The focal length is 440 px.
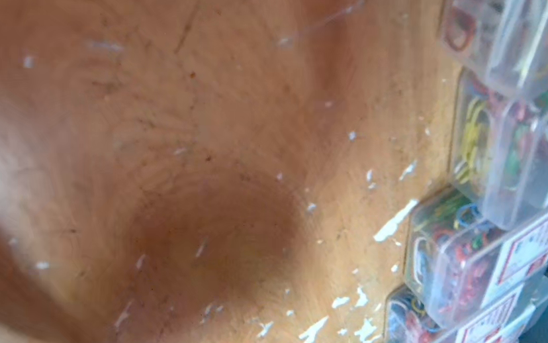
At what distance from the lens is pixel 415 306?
20.4 centimetres

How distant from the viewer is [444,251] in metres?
0.160

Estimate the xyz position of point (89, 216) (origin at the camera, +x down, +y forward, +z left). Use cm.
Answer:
(0.9, 8.7, 3.8)

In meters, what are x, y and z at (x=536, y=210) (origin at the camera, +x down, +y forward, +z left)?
(0.011, 0.157, -0.081)

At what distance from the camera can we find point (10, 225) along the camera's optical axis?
7.8 centimetres

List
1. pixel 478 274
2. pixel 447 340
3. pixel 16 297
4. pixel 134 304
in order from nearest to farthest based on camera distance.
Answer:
pixel 16 297 < pixel 134 304 < pixel 478 274 < pixel 447 340

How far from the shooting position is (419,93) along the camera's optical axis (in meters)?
0.128

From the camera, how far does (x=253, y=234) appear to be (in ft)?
0.407

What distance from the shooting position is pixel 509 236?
15.9 cm

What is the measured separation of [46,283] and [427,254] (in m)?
0.130

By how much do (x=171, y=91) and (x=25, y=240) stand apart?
0.040 m

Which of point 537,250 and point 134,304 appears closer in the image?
point 134,304

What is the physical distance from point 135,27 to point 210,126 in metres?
0.027

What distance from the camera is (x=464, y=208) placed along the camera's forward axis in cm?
16.2

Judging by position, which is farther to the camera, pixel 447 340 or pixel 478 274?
pixel 447 340

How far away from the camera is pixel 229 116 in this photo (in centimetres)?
9.3

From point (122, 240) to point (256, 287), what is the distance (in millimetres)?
57

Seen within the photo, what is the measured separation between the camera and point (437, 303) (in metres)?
0.182

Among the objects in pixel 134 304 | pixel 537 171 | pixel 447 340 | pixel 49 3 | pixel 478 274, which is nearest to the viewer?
pixel 49 3

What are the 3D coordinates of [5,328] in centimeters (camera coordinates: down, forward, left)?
(3.3, 9.2, 6.0)

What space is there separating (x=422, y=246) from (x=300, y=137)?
84 mm

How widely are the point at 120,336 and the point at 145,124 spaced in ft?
0.213
